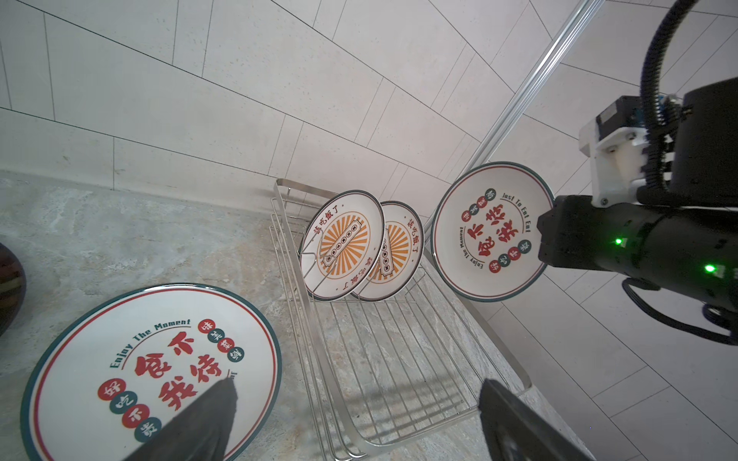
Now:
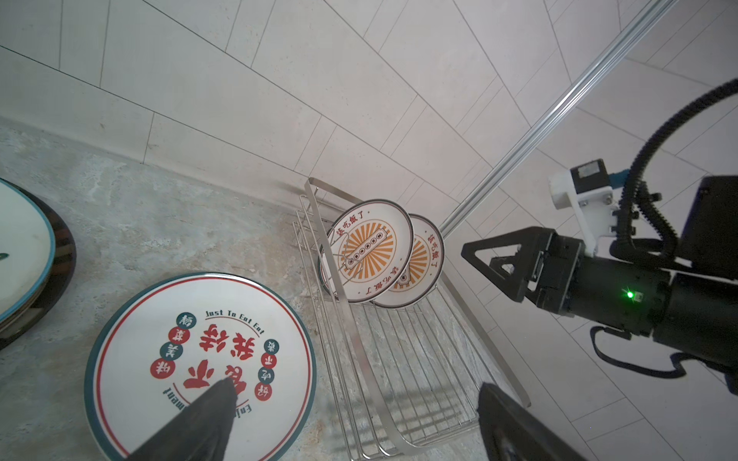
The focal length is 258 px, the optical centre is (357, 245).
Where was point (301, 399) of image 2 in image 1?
[269, 406]
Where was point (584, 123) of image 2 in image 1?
[571, 79]
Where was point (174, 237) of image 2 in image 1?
[140, 257]
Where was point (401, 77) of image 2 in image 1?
[361, 62]
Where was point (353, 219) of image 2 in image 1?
[329, 215]
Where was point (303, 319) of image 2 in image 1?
[281, 323]
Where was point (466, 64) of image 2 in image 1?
[430, 37]
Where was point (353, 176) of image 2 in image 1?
[332, 172]
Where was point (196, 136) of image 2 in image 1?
[160, 155]
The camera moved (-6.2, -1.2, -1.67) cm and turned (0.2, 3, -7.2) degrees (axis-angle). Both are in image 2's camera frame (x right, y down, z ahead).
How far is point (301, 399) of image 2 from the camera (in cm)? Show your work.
Match in image 1: (269, 406)
Lens distortion: small, but non-square pixels can throw off triangulation
Depth by eye: about 27.4 cm
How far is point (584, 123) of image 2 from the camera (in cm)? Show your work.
Match in image 1: (571, 79)
Lens distortion: small, but non-square pixels can throw off triangulation
Depth by eye: about 67.4 cm
